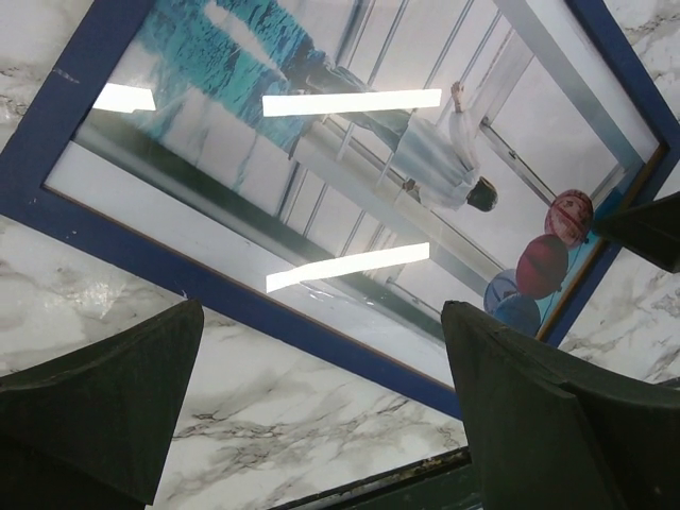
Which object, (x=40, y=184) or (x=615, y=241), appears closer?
(x=40, y=184)

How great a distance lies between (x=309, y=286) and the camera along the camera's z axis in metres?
0.30

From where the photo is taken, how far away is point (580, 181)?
371 millimetres

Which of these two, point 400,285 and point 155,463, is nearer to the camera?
point 155,463

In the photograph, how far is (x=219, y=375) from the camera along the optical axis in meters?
0.29

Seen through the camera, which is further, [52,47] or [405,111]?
[405,111]

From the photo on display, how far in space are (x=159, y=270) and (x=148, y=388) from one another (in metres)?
0.15

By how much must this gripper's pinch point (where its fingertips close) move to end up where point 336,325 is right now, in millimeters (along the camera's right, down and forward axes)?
(1, 31, 165)

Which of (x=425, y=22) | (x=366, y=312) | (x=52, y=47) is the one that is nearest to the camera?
(x=52, y=47)

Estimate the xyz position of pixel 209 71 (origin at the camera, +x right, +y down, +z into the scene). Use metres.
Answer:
(-0.074, -0.105, 0.231)

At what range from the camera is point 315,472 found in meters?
0.35

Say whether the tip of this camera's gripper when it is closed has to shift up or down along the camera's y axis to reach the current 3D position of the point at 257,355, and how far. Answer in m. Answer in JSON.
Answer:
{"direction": "down", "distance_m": 0.049}

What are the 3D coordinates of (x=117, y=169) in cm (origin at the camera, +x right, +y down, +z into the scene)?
(-12.5, -5.0, 22.8)

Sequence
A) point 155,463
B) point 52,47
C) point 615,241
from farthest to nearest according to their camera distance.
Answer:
point 615,241 > point 52,47 > point 155,463

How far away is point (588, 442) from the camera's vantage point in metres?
0.07

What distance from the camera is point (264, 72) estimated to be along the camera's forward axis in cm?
24.3

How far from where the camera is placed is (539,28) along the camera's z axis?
0.31 m

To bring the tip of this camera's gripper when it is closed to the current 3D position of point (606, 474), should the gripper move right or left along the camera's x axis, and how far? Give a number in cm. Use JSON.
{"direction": "right", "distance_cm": 4.7}

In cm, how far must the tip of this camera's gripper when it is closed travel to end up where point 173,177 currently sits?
14.5

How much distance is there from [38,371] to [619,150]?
45.0 cm

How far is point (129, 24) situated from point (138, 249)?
116 millimetres

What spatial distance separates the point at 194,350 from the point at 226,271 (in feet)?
0.43

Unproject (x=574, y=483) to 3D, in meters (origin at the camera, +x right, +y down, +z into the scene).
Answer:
(0.040, 0.039, 0.071)

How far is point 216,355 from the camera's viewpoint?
0.936 ft

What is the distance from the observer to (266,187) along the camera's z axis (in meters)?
0.27

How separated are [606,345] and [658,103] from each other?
0.25 metres

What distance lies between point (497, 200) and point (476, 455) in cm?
26.3
